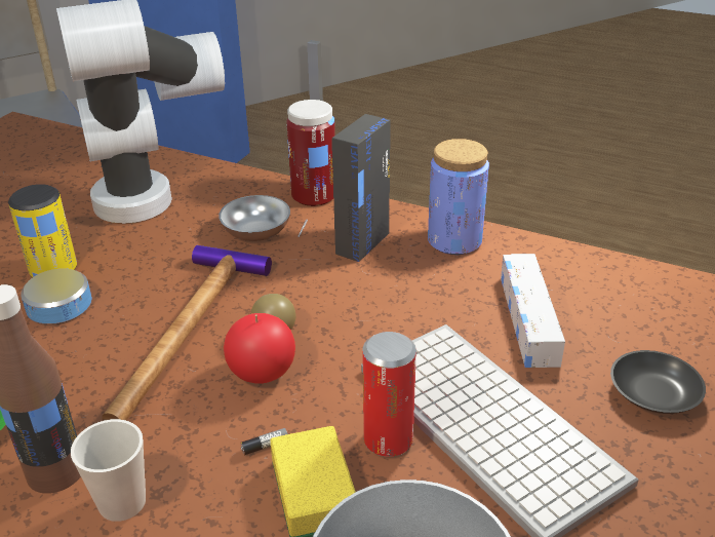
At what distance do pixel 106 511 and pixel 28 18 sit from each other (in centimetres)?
224.6

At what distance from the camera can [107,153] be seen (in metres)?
1.21

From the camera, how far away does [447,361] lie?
0.97 m

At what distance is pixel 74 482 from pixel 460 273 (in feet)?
1.86

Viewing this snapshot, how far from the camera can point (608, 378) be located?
969mm

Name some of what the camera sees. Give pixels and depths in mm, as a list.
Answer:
- box (531,312): 1006 mm
- cup (117,483): 770 mm
- battery (261,442): 876 mm
- sponge (310,477): 804 mm

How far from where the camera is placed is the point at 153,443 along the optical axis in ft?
2.93

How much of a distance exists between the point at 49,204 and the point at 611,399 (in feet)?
2.45

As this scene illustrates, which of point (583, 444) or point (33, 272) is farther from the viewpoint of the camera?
point (33, 272)

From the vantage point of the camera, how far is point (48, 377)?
0.77m

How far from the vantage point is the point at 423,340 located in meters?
1.01

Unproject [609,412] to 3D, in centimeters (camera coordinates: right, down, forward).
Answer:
(28.1, 16.0, 92.5)

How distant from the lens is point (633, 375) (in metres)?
0.97

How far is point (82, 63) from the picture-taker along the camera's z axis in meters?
1.05

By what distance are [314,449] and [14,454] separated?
0.33 meters

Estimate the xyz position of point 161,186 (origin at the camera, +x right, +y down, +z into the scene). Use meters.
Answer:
(-0.307, -0.128, 1.286)
